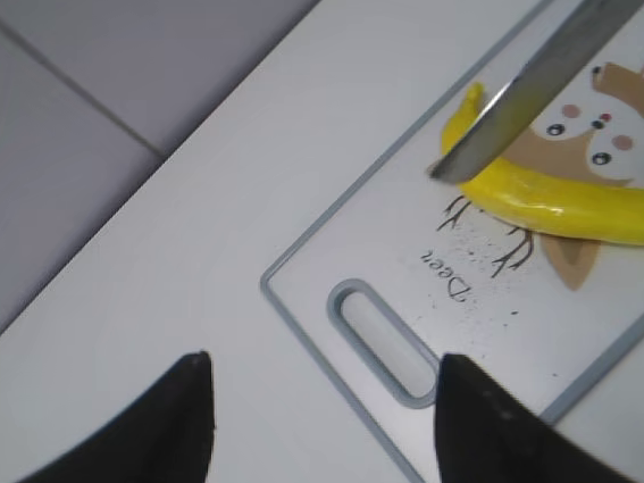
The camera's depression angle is 58°.
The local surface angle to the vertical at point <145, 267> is 90°.
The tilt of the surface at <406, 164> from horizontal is 1°.
